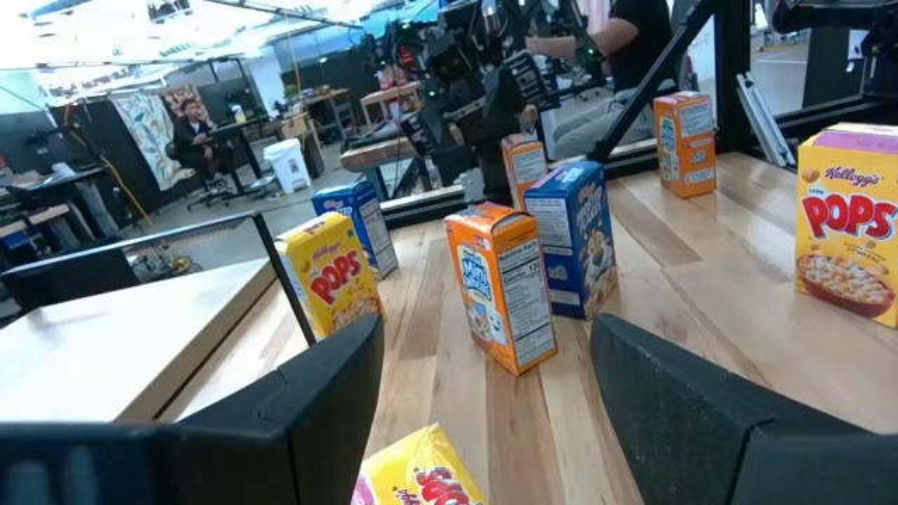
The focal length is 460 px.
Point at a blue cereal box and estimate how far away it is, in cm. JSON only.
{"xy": [566, 201], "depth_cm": 35.7}
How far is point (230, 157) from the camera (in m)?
4.421
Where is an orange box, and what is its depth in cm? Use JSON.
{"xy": [494, 232], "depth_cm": 31.6}
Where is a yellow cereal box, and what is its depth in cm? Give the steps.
Position in the image: (846, 244)
Edges: (846, 124), (846, 307)
Size in the image = 307 − 124 = 183 px
Physical size ≈ 13.2 cm
Distance = focal length × physical size ÷ size in the image = 460 × 13.2 ÷ 183 = 33.2 cm
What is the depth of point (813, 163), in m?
0.319
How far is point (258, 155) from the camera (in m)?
4.575
